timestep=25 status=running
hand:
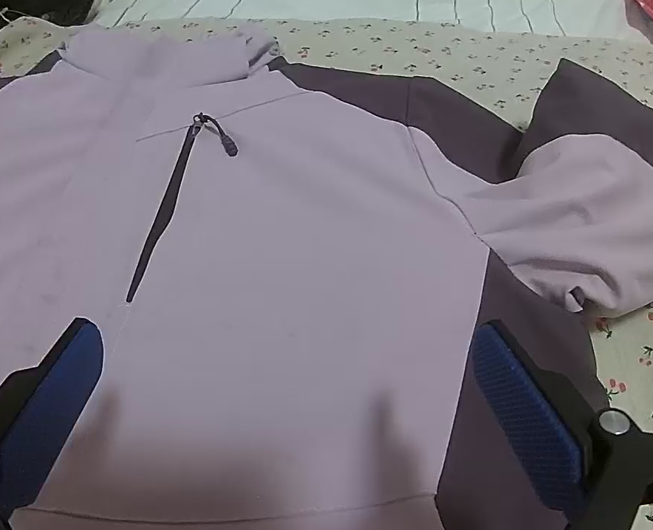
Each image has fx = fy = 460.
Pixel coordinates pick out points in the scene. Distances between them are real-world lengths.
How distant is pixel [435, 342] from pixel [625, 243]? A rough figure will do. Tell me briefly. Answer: I'd say 117 millimetres.
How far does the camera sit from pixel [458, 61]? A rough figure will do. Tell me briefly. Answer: 421 millimetres or so.
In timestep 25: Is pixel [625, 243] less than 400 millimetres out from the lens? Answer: Yes
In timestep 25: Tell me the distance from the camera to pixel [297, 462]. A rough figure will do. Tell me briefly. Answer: Its depth is about 151 millimetres.
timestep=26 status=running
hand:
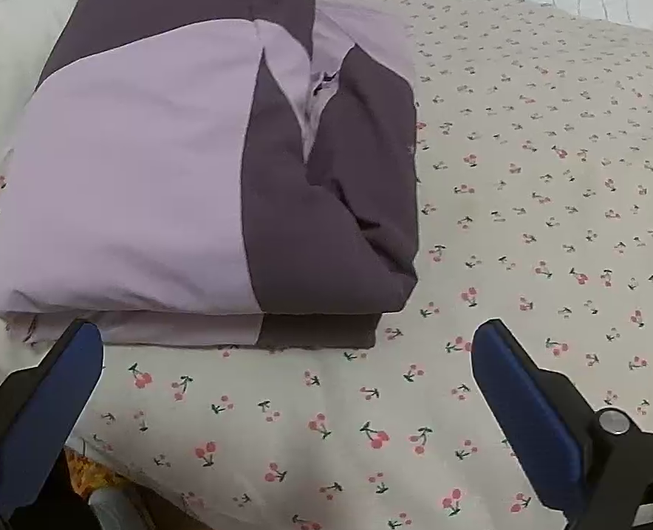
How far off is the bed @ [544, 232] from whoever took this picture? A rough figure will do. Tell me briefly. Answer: Its depth is about 351 millimetres.
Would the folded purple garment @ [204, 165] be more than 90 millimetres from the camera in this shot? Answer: Yes
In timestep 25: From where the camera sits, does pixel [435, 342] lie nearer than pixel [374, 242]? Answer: Yes
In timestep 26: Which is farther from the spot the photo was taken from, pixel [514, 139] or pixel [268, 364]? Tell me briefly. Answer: It's pixel [514, 139].
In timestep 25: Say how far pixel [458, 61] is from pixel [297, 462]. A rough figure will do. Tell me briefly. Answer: The distance is about 413 millimetres.
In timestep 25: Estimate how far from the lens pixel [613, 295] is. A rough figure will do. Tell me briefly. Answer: Around 195 millimetres.
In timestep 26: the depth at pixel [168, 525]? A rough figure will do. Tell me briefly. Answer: Pixel [168, 525] sits about 567 millimetres away.
